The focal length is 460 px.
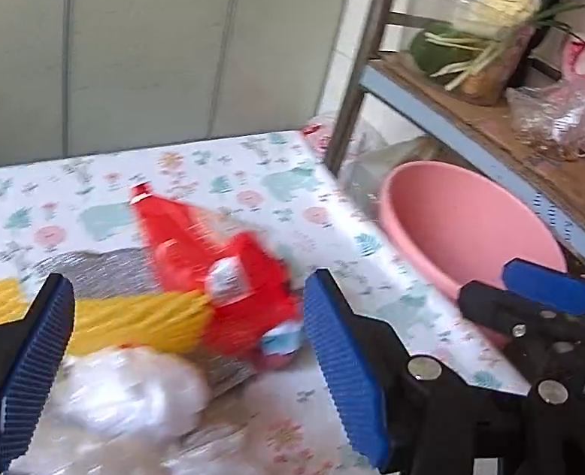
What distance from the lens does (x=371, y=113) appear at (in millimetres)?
1260

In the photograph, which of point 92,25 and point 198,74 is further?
point 198,74

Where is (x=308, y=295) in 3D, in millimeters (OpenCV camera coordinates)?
(5, 16, 124)

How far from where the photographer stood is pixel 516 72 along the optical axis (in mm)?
682

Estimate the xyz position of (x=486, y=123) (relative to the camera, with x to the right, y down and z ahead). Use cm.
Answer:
(27.9, -14.7, 60.2)

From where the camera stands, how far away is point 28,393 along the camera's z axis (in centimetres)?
7.8

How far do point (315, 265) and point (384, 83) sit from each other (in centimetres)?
42.9

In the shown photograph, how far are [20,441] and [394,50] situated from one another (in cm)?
77.0

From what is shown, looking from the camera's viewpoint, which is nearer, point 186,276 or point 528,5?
point 186,276

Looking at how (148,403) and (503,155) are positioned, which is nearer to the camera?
(148,403)

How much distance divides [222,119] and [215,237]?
1.019 m

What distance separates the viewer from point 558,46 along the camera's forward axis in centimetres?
75.8

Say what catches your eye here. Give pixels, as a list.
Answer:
- clear crumpled plastic bag (121, 412)

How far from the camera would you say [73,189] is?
0.336 m

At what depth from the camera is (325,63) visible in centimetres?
129.0

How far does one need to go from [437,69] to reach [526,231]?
276mm

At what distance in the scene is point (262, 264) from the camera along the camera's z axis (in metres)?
0.217

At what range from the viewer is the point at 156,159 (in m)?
0.389
